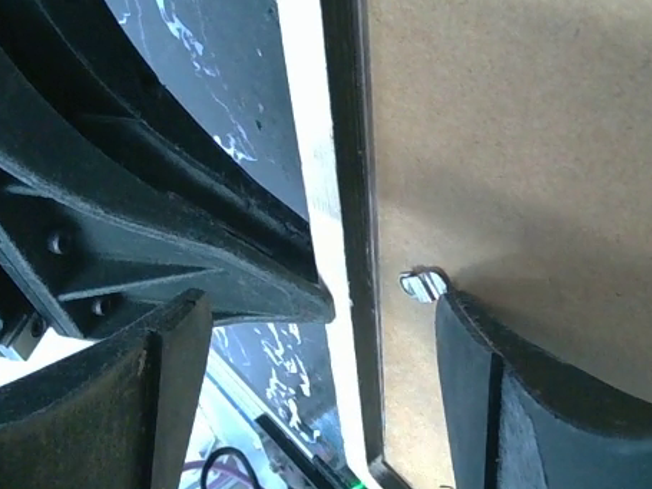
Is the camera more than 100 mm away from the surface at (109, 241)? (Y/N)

Y

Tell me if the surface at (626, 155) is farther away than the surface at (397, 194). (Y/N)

N

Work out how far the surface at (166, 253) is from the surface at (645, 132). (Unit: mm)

about 130 mm

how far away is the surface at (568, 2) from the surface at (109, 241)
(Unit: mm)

about 138 mm

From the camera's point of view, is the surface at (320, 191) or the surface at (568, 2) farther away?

the surface at (320, 191)

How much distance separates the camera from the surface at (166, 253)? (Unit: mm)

about 177 mm

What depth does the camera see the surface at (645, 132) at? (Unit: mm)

about 85 mm

